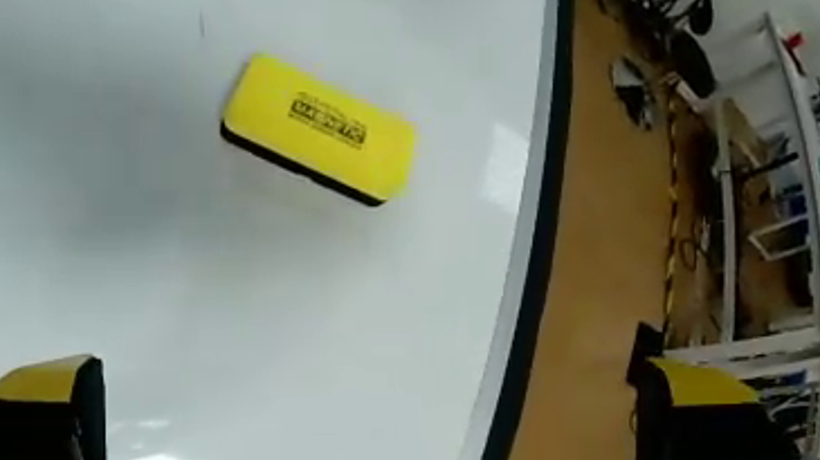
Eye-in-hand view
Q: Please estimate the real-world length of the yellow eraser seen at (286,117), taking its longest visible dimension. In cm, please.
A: 10.8
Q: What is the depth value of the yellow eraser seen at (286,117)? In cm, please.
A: 25.4
